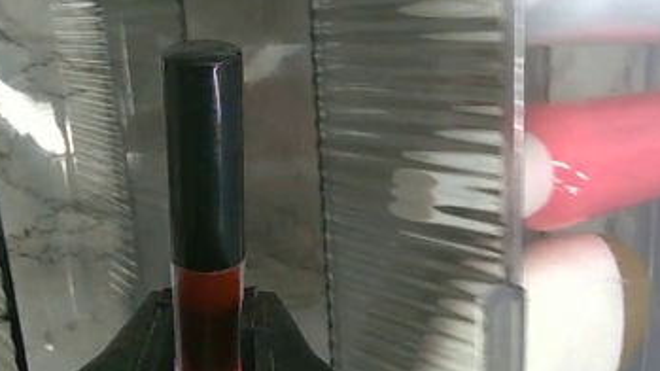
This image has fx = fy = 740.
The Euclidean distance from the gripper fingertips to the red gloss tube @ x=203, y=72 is 5.2 cm.
